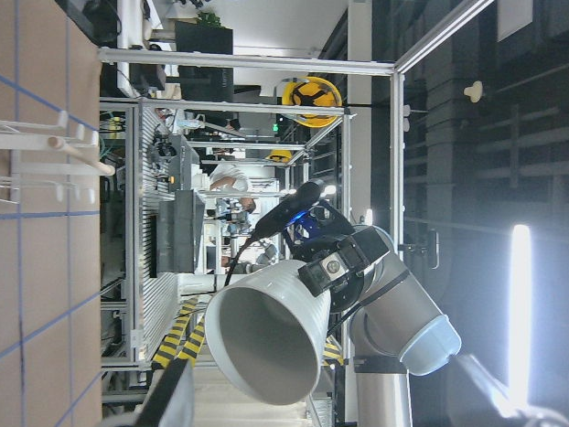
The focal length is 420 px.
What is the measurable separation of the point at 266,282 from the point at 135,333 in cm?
169.2

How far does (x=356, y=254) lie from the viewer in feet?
1.160

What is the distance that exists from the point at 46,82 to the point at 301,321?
34.52 inches

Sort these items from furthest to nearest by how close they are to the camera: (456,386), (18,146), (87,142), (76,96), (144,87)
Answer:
(144,87)
(76,96)
(87,142)
(18,146)
(456,386)

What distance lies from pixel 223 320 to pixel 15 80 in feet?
2.284

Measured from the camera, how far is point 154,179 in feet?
6.718

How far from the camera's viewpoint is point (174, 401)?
12.2 cm

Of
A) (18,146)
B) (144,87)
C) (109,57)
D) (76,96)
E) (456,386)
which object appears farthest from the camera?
(144,87)

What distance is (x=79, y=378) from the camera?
3.560 ft

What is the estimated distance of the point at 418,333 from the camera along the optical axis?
0.478m

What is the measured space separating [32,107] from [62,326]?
0.496m

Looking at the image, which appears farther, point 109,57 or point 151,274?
point 151,274

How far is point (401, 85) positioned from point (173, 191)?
134.9 cm

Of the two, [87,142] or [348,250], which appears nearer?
[348,250]

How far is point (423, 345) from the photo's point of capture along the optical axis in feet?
1.578

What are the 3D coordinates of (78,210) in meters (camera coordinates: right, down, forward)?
(-0.527, -0.007, 1.085)

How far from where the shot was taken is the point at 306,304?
313 millimetres

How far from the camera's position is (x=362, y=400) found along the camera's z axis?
0.591 meters

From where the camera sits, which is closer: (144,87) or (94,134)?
(94,134)

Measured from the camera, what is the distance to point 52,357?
0.935 m

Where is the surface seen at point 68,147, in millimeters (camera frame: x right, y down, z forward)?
(-294, -90, 577)

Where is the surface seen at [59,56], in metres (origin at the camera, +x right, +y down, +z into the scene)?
(-0.512, -0.358, 0.962)

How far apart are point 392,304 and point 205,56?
1.003 metres
